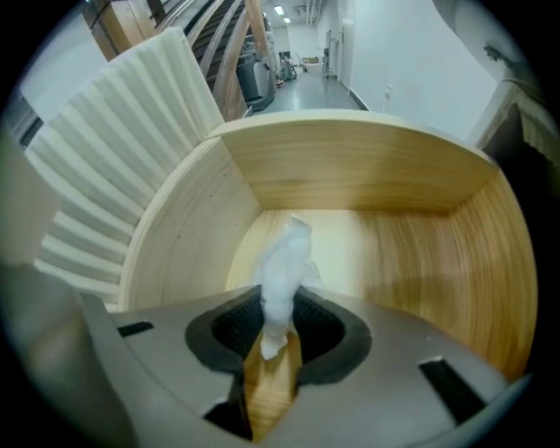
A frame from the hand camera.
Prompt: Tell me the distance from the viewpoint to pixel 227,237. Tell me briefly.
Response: That's 5.0in.

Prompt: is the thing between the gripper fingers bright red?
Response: No, the thing between the fingers is white.

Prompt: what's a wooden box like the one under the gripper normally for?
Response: storing or holding things

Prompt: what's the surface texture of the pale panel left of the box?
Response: parallel ridges or slats

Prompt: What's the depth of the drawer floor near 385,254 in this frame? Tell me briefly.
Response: It's 4.2in away.

